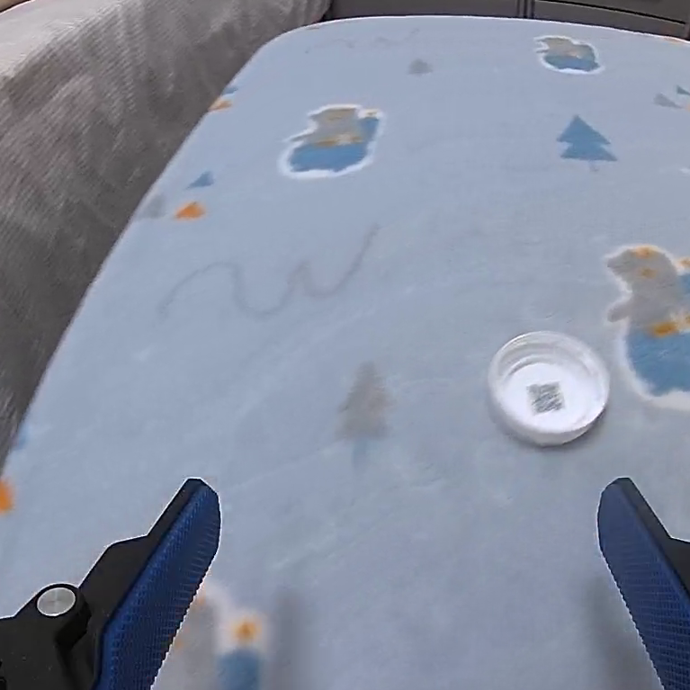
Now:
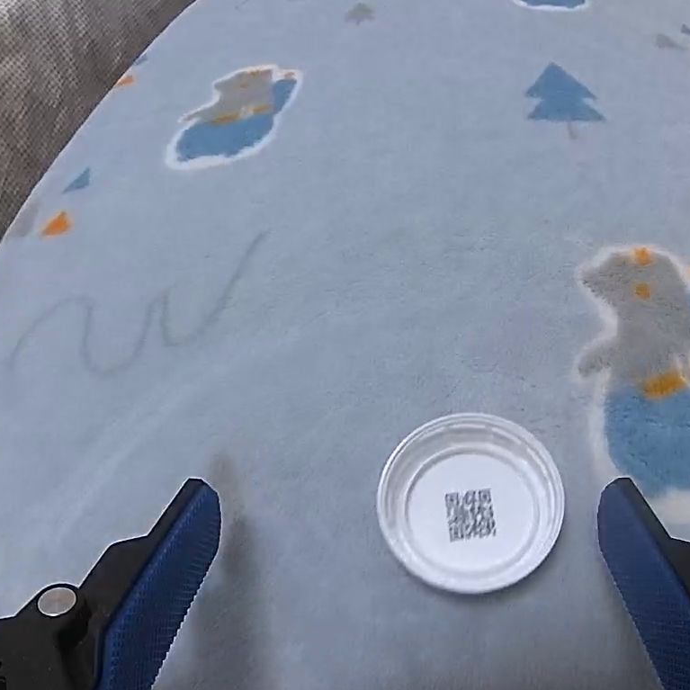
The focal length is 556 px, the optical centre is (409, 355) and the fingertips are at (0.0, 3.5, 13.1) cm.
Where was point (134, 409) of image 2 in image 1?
[287, 340]
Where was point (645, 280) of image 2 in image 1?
[648, 266]
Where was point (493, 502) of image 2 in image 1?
[561, 390]
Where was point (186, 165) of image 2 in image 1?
[300, 175]
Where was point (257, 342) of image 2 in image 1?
[385, 295]
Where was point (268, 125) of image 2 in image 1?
[364, 150]
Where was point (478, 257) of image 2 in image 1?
[534, 249]
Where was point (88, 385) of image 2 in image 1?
[245, 322]
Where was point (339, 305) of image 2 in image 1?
[441, 274]
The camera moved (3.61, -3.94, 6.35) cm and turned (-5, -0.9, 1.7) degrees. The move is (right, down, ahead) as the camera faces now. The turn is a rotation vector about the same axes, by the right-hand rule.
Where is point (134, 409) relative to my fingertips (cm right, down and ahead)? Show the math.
Same point in image 1: (287, 340)
Lens distortion: too large to triangulate
Depth ≈ 14.4 cm
Right of the camera ≈ -7.8 cm
Down from the camera ≈ 1.5 cm
Offset = (right, down, depth) - fingertips = (-7.8, 1.5, 14.4) - (0.0, 3.5, 13.1) = (-7.8, -2.0, 1.3) cm
Between the fingers? no
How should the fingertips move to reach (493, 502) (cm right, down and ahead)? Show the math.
Same point in image 1: (561, 390)
Lens distortion: small
Without the rotation = (561, 390) rotated by (5, 0.9, -1.7) degrees = (570, 337)
Disparity in y = 337 - 502 = -165 px
Pixels from centre = 337 - 355 = -18 px
Depth = (focal length · move down - pixels from centre · move ahead) / disparity = (556 · (-3.94) - (-18) · 6.35) / (-165) = (-2190.64 - (-114.3)) / (-165) = -2076.34 / (-165) = 12.6 cm
Right of the camera = (x - centre x) · depth / focal length = (493 - 409) · 12.6 / 556 = 1.9 cm
Down from the camera = (y - centre y) · depth / focal length = (502 - 355) · 12.6 / 556 = 3.3 cm
Offset = (right, down, depth) - fingertips = (1.9, 3.3, 12.6) - (0.0, 3.5, 13.1) = (1.9, -0.2, -0.5) cm
Between the fingers? yes
